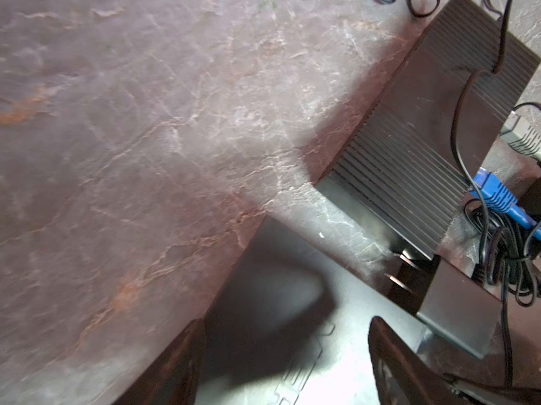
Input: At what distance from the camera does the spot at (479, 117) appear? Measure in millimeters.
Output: 121
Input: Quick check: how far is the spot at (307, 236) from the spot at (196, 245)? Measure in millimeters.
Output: 63
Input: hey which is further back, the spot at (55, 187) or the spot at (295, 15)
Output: spot at (295, 15)
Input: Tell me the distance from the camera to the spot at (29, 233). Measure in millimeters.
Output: 120
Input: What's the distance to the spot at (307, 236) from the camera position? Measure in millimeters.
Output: 136
